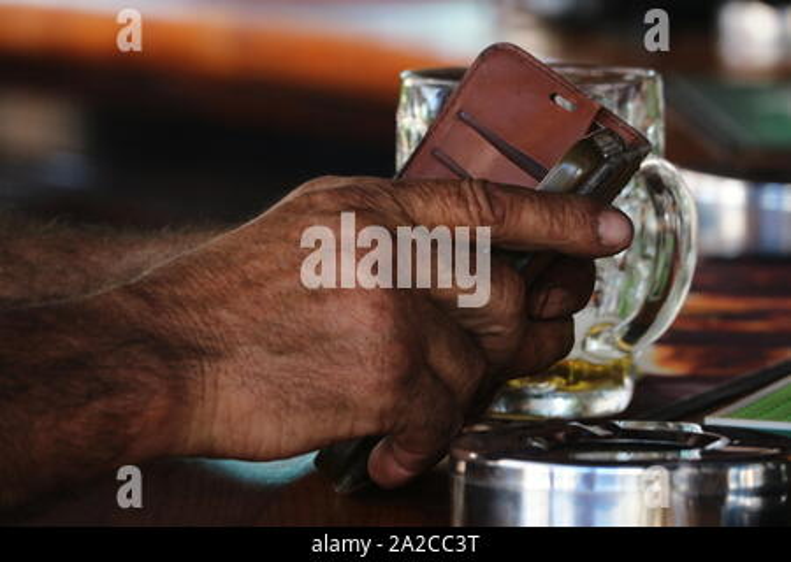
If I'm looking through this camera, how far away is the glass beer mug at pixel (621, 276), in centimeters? 110.1 cm
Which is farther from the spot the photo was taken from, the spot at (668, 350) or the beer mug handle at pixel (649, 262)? the spot at (668, 350)
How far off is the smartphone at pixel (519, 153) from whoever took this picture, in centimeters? 98.5 cm
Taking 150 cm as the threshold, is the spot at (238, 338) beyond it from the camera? no
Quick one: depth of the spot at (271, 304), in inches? 37.5 in
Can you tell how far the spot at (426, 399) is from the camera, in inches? 37.7 in
